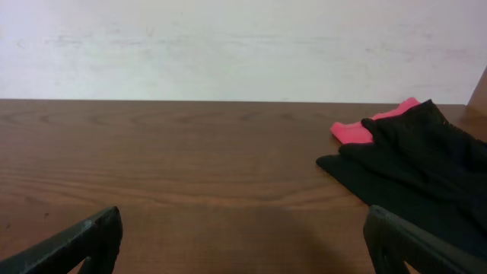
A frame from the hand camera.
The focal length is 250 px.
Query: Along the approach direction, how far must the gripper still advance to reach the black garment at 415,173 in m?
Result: 0.241 metres
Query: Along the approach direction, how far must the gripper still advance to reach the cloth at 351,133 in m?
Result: 0.356 metres
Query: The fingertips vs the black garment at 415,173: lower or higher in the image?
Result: lower
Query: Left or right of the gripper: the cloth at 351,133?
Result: right
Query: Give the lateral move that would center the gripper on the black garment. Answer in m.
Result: right by 0.260 metres
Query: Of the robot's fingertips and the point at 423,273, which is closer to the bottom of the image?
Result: the point at 423,273
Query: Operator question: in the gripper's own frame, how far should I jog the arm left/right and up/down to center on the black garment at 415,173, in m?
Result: right by 0.260 metres, then down by 0.134 metres
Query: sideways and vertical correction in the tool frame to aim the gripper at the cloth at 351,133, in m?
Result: right by 0.206 metres, then down by 0.119 metres
